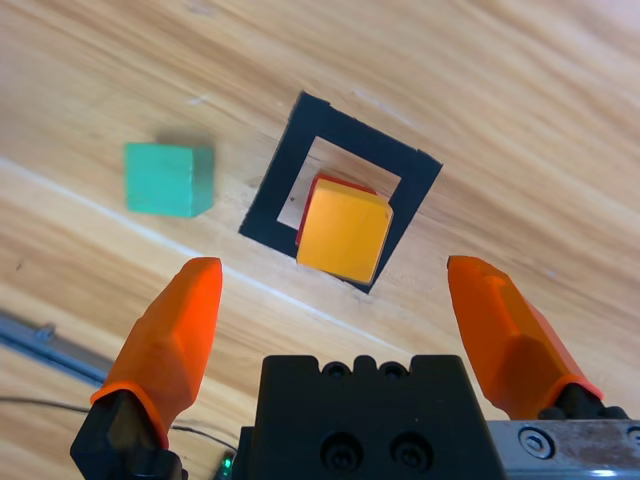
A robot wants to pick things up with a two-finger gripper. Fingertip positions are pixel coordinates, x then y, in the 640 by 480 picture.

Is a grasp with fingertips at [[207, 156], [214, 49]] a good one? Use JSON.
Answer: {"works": false, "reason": "finger_hits_object"}

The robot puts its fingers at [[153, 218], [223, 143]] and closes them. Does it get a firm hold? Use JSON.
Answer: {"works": true}

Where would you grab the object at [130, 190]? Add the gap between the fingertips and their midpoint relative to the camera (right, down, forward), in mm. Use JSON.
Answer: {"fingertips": [[176, 234], [192, 110]], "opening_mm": 81, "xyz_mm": [-88, -47, 253]}

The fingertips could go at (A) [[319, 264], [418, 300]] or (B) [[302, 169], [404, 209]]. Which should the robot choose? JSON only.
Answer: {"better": "B", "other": "finger_hits_object"}

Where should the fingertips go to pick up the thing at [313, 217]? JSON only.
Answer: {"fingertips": [[289, 207], [396, 237]]}

